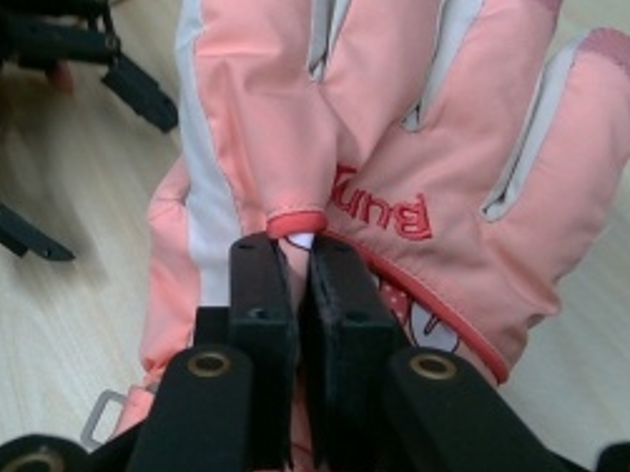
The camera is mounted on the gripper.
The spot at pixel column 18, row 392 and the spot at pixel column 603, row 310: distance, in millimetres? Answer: 239 millimetres
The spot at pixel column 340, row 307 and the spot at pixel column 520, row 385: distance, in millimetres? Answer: 159 millimetres
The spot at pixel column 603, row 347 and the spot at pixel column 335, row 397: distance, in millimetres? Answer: 176 millimetres
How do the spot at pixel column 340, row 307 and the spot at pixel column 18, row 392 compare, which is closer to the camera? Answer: The spot at pixel column 340, row 307
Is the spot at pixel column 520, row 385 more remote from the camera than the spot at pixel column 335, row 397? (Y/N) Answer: Y
